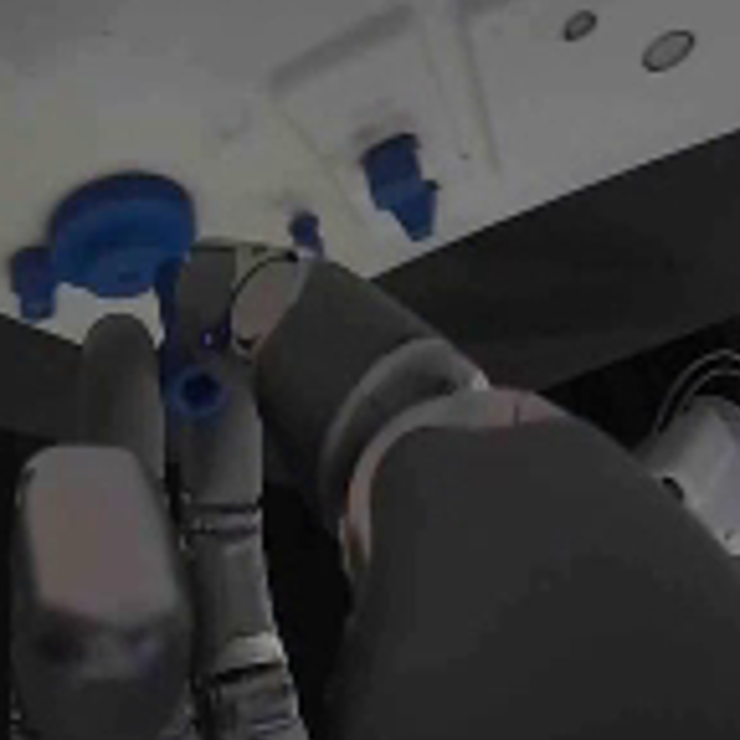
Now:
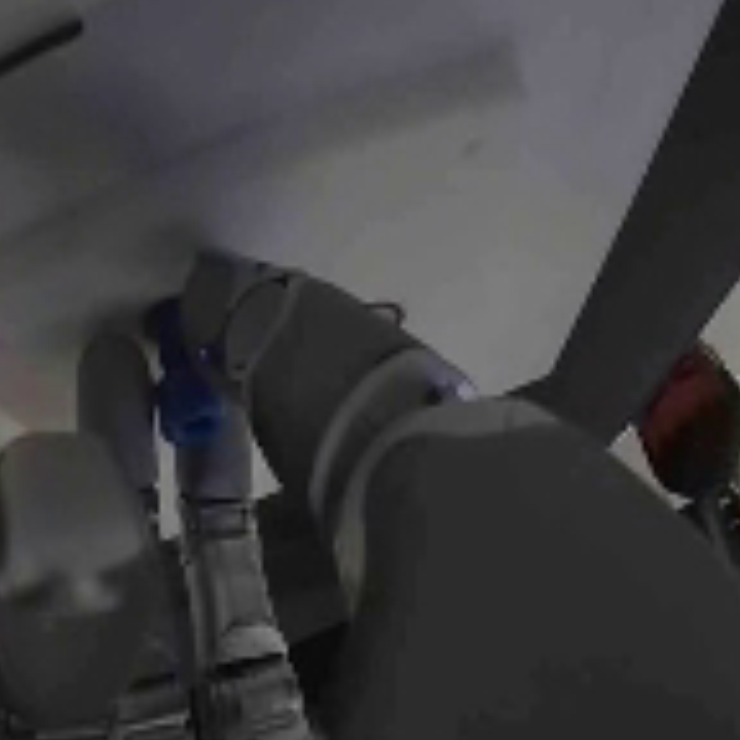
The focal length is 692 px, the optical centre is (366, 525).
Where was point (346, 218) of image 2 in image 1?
out of view
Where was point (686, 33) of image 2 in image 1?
out of view
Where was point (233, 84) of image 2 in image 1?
out of view
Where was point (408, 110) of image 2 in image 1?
out of view
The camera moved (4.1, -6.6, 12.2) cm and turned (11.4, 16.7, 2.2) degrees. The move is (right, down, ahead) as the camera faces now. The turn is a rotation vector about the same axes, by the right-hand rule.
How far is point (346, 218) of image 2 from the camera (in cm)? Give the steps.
Match in image 1: out of view, so can't triangulate
Depth by eye ≈ 12.8 cm
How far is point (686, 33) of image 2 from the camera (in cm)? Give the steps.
Match in image 1: out of view, so can't triangulate
Depth by eye ≈ 11.7 cm
